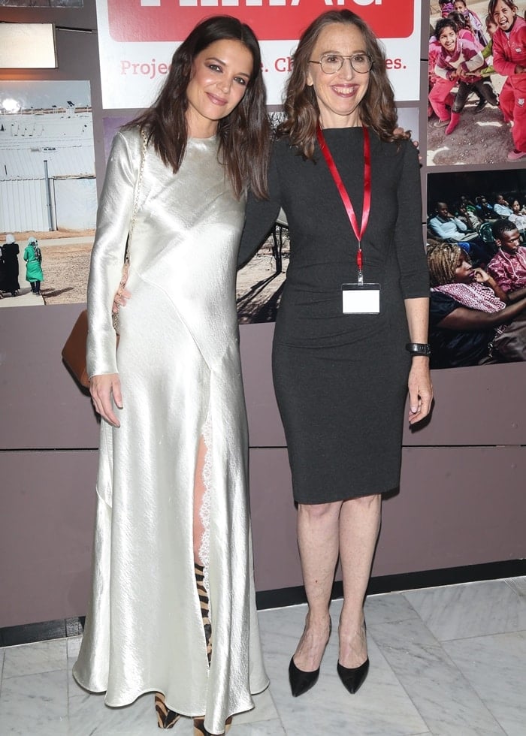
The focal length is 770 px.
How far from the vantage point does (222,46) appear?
194 cm

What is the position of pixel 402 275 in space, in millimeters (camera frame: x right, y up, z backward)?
(412, 275, -2277)

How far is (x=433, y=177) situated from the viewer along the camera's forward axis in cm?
265

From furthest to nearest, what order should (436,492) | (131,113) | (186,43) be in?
(436,492) → (131,113) → (186,43)

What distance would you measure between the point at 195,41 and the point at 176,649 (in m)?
1.63

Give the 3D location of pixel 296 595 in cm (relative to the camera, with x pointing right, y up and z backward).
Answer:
(13, -87, -292)

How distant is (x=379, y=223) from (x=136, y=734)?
5.32ft

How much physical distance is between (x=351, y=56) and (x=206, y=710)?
5.96ft

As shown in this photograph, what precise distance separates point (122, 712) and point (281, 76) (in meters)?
2.03

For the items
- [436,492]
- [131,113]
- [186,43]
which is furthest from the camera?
[436,492]

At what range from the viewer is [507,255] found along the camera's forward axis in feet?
9.09

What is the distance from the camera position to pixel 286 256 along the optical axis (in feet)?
8.59

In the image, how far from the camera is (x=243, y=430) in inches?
84.2

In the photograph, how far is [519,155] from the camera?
2699mm

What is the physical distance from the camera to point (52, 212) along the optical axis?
2420 millimetres

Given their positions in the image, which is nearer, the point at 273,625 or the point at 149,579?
the point at 149,579

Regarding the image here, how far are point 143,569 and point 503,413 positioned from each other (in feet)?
5.04

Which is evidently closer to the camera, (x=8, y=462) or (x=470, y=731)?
(x=470, y=731)

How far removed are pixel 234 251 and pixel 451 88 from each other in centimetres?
107

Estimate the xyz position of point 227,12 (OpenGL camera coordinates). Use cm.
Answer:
(-11, 111, -240)

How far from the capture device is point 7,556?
2666 millimetres

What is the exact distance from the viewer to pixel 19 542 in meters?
2.67

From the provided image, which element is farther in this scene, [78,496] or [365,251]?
[78,496]
